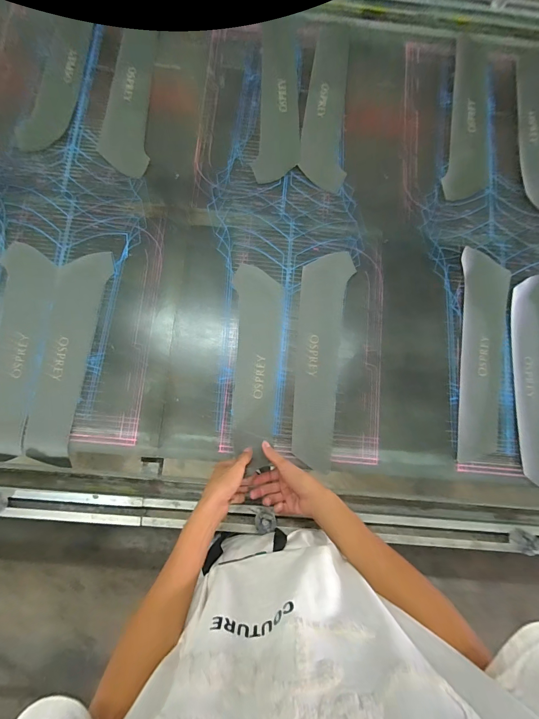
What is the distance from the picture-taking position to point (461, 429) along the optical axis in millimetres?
672

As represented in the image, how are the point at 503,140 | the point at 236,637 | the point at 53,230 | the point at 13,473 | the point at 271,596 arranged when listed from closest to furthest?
the point at 236,637 → the point at 271,596 → the point at 13,473 → the point at 53,230 → the point at 503,140

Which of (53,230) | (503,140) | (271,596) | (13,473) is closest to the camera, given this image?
(271,596)

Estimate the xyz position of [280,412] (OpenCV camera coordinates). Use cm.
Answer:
(2.2, 10.8, 65.3)

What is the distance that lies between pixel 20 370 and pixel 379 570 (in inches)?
28.57

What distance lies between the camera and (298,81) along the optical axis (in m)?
0.779

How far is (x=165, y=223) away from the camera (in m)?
0.711

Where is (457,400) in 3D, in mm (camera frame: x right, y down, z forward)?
(399, 87, 677)

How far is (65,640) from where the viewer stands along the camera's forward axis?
1158mm

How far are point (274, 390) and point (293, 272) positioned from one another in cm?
26.2

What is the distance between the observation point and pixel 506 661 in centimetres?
28.8

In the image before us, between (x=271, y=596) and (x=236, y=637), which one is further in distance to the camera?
(x=271, y=596)

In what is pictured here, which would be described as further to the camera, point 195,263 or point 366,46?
point 366,46

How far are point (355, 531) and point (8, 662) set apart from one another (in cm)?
149.2

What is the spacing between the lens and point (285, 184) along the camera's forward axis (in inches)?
28.94

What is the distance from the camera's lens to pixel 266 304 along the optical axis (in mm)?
686

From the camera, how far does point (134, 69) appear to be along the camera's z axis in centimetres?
77.1

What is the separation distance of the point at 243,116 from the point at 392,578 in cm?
95.2

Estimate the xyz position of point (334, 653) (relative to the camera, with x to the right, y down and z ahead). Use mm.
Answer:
(57, 258, 281)

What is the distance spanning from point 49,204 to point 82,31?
482 mm

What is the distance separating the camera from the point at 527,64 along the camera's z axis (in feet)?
2.699

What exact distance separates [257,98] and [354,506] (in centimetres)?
94.3
